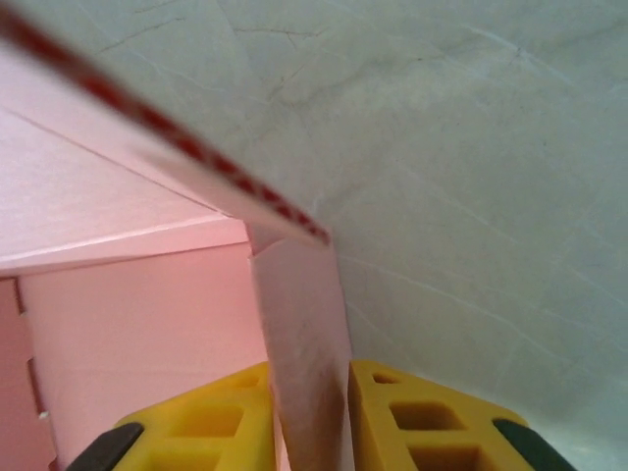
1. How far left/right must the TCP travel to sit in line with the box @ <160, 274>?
left: 5.1 cm
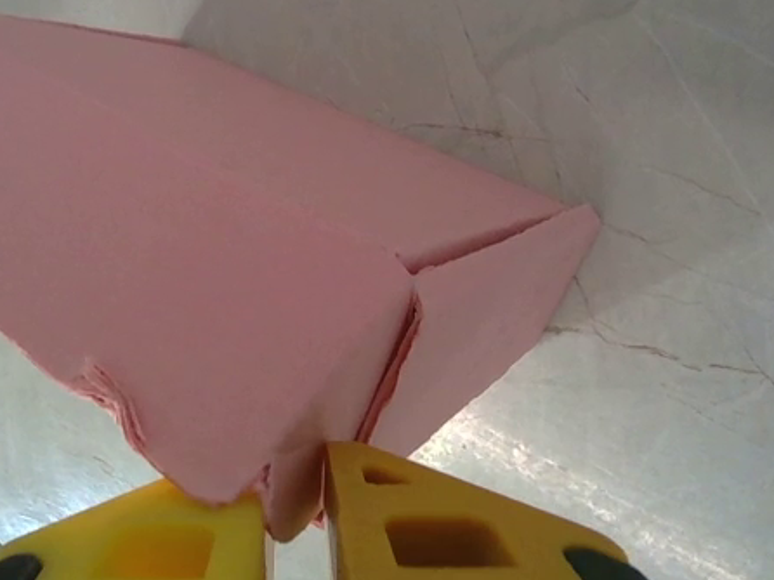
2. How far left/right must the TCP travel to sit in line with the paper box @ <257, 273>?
left: 0.5 cm
